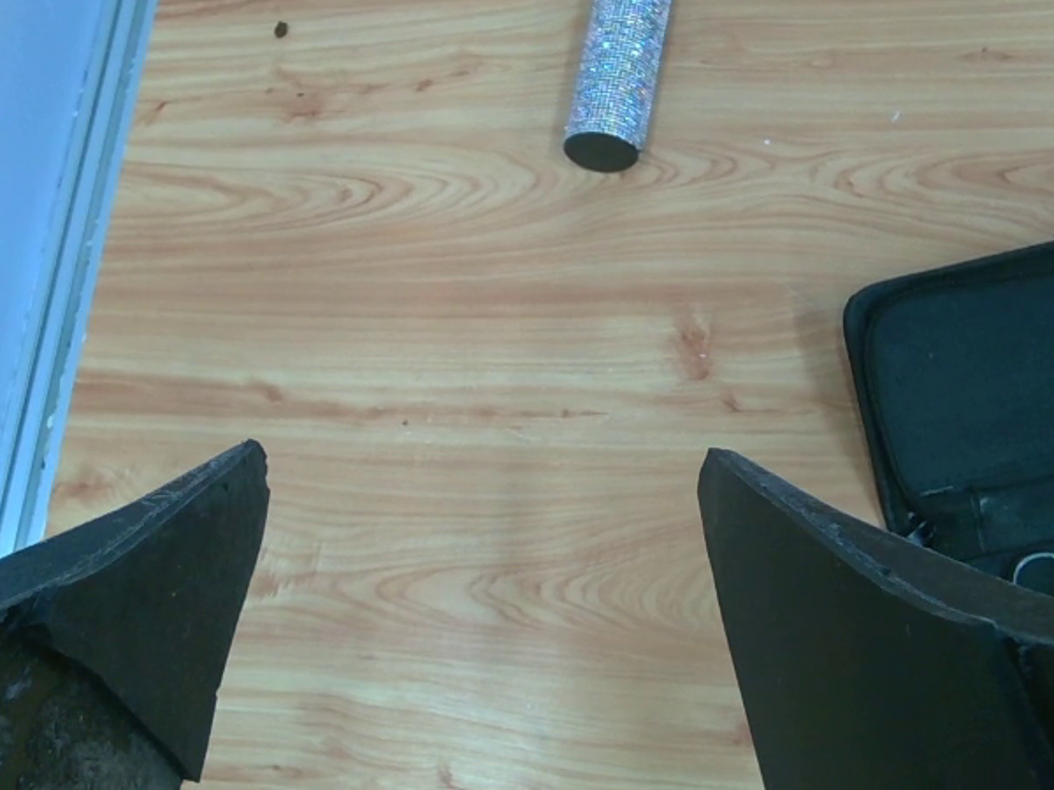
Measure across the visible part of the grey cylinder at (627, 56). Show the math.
Real size ≈ 3.8 cm
Edge pixels: (583, 48), (658, 63)
Size in pixels = √((658 - 583)² + (63 - 48)²) = 76 px
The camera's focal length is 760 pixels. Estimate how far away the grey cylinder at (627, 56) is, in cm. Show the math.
Distance from the camera = focal length · real size / size in pixels = 760 · 3.8 / 76 = 38.0 cm
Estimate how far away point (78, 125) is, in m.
0.496
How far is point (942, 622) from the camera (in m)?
0.072
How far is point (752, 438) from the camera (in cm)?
34.5
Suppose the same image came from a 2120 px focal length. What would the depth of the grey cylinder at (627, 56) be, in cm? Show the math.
Distance from the camera = focal length · real size / size in pixels = 2120 · 3.8 / 76 = 106.0 cm
